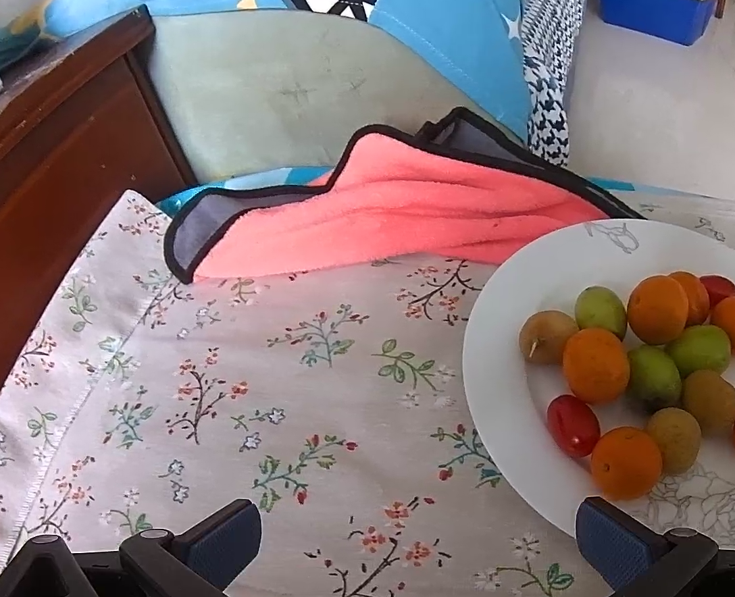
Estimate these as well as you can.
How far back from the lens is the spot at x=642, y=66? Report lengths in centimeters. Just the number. 114.7
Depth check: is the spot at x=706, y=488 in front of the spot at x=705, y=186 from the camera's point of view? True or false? True.
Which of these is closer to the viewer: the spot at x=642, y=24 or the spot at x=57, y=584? spot at x=57, y=584
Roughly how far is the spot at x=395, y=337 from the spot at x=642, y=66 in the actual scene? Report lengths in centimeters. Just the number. 132.4
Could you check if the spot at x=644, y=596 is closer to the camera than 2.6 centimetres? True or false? False.
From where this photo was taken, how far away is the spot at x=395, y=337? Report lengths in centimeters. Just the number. 27.7
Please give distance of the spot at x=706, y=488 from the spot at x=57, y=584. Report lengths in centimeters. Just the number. 23.8
